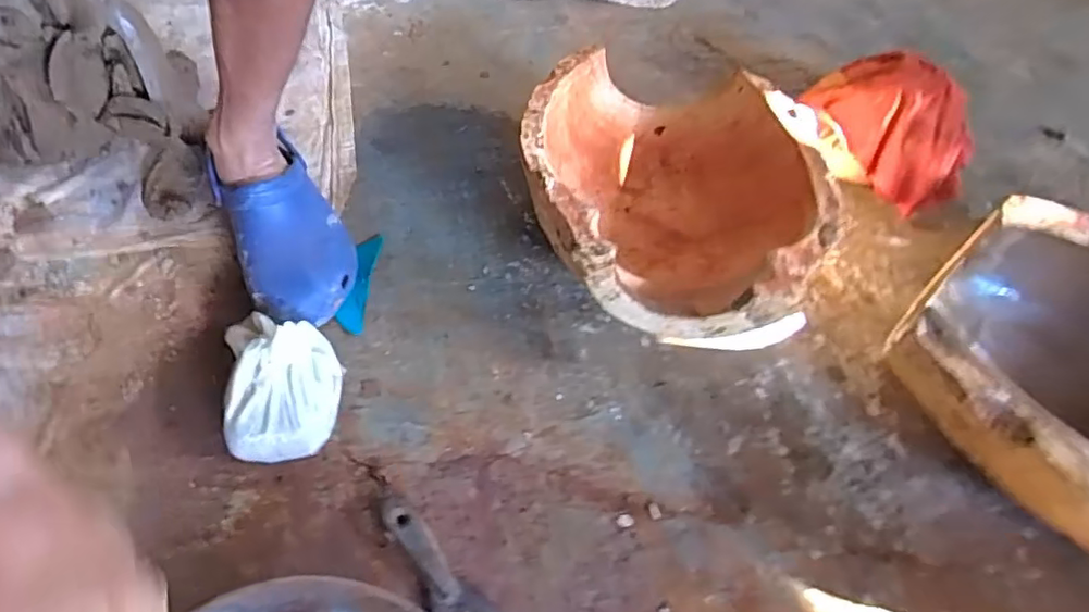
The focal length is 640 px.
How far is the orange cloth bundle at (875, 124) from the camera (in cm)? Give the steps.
Edge pixels: (850, 62), (951, 198)
Physical size ≈ 19.9 cm
Size in pixels = sqrt((951 - 850)^2 + (198 - 62)^2) = 169 px
Distance from the camera = focal length * physical size / size in pixels = 640 * 19.9 / 169 = 75.4 cm
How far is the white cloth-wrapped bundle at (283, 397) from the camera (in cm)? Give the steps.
Edge pixels: (259, 312), (260, 465)
Physical size ≈ 13.3 cm
Size in pixels = sqrt((260 - 259)^2 + (465 - 312)^2) = 153 px
Distance from the camera = focal length * physical size / size in pixels = 640 * 13.3 / 153 = 55.6 cm
